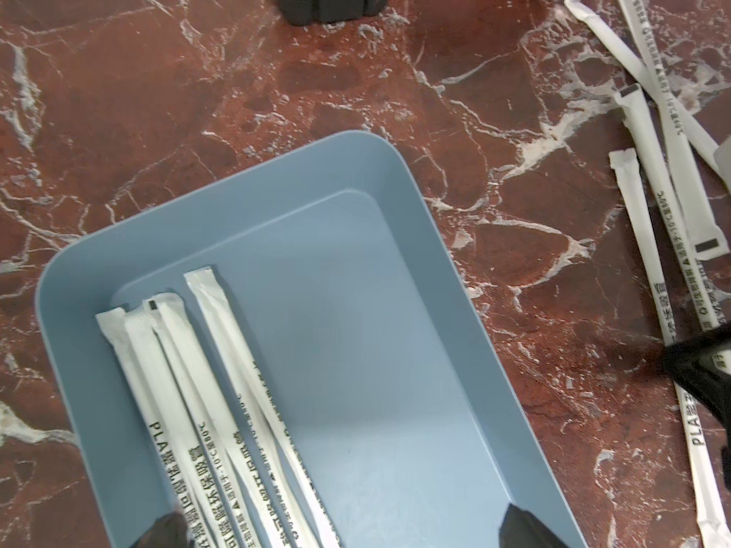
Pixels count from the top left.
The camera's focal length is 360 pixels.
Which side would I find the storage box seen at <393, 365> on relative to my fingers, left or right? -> right
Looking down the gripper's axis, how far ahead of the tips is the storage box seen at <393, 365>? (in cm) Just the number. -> 10.9
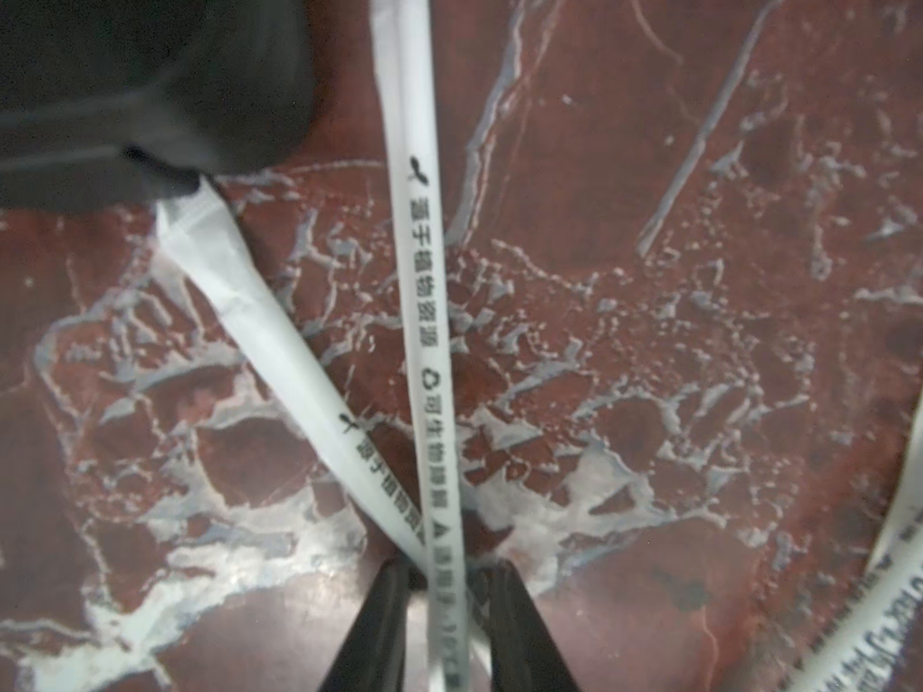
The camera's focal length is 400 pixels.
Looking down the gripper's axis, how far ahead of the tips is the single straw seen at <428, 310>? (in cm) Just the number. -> 1.7
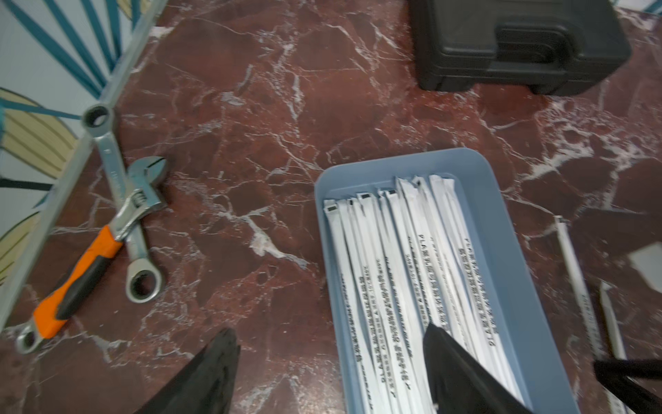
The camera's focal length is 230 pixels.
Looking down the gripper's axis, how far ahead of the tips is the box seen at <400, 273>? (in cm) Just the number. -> 12.1
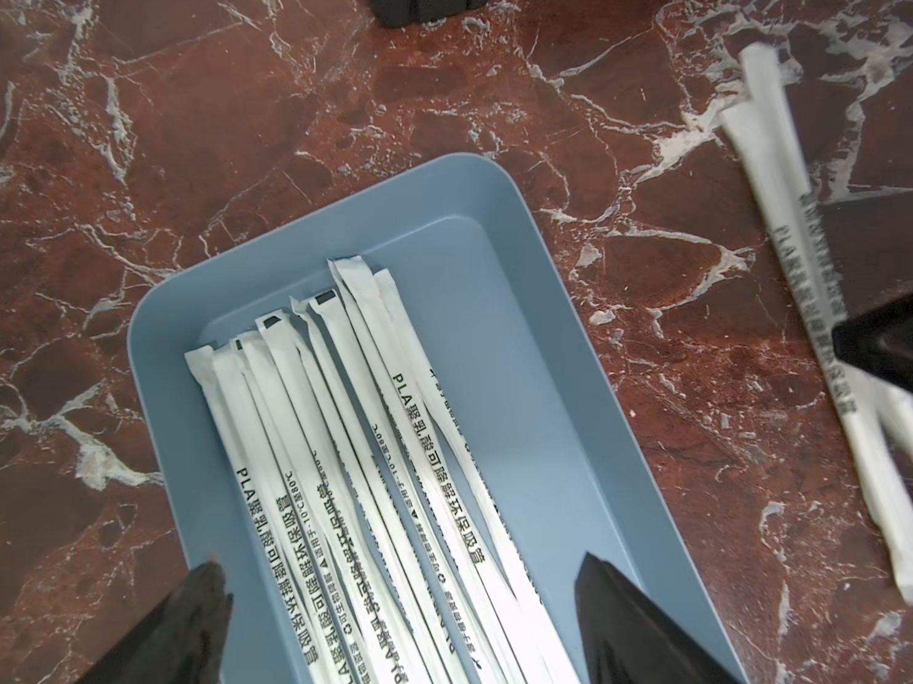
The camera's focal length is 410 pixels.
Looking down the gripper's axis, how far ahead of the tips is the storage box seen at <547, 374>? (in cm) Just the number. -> 11.7
